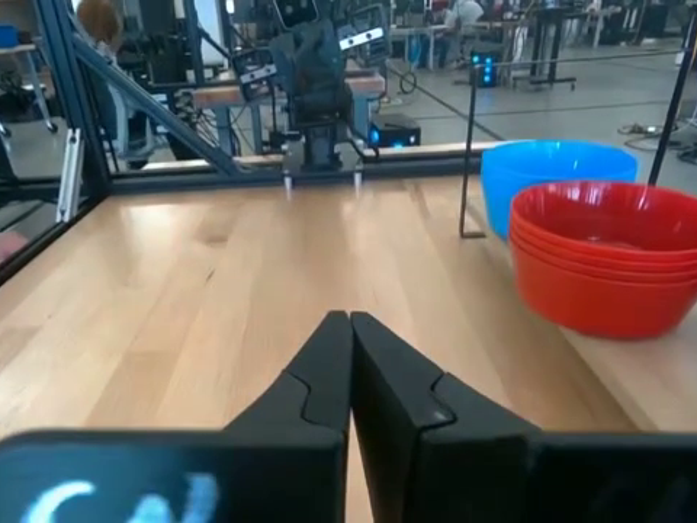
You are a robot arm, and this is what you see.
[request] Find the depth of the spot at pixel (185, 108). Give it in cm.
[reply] I'd say 176.6 centimeters.
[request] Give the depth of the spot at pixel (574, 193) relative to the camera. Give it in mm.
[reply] Around 373 millimeters.
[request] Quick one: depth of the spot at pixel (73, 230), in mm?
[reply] Its depth is about 593 millimeters.
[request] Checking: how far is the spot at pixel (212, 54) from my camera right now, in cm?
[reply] It's roughly 197.4 centimeters from the lens.
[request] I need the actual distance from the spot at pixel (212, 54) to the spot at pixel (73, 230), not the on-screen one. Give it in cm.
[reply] Roughly 164.2 centimeters.
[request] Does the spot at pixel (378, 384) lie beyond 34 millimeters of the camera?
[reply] Yes.
